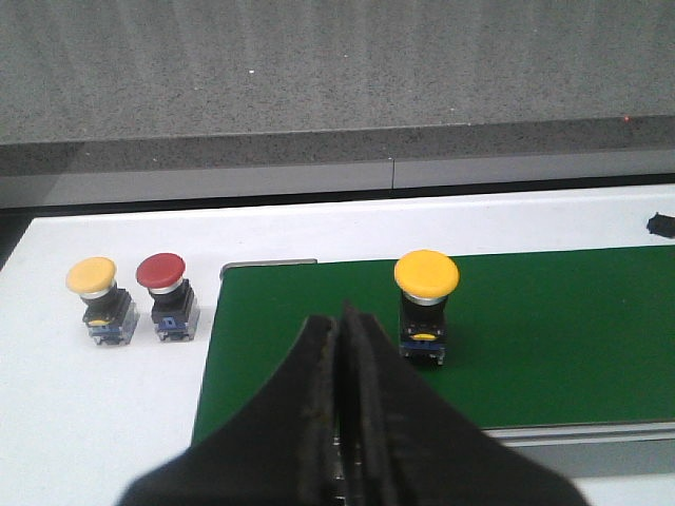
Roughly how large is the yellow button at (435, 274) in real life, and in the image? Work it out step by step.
True size ≈ 3.9 cm
Edge pixels: (394, 274), (459, 274)
Apparent size = 459 − 394 = 65 px
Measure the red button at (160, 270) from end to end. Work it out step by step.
True size ≈ 3.7 cm
Edge pixels: (137, 270), (184, 270)
Apparent size = 184 − 137 = 47 px
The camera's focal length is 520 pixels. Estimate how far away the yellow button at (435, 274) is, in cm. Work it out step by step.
Depth = focal length × true size ÷ apparent size = 520 × 3.9 ÷ 65 = 31.2 cm
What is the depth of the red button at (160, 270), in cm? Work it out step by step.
Depth = focal length × true size ÷ apparent size = 520 × 3.7 ÷ 47 = 40.9 cm
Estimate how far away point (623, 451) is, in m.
0.333
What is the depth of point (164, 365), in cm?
43.8
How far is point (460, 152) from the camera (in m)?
0.558
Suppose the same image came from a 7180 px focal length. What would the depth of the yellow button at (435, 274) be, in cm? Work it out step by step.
Depth = focal length × true size ÷ apparent size = 7180 × 3.9 ÷ 65 = 430.8 cm
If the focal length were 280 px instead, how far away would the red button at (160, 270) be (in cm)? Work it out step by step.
Depth = focal length × true size ÷ apparent size = 280 × 3.7 ÷ 47 = 22.0 cm
